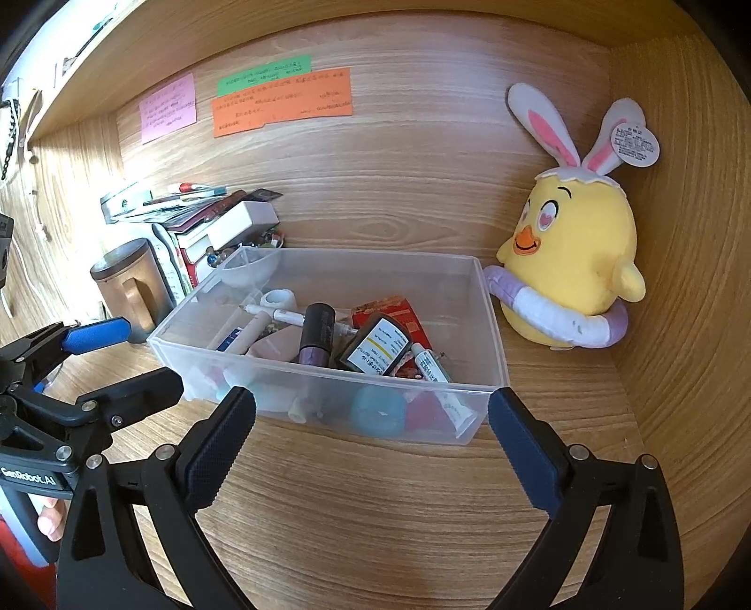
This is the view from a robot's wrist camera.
> Turning the picture a quarter turn clockwise, is the yellow plush chick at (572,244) then below or above the dark cap at (319,314)?
below
> If you walked around to the far side and faced the camera, would the dark cap at (319,314) be on your right or left relative to the yellow plush chick?
right
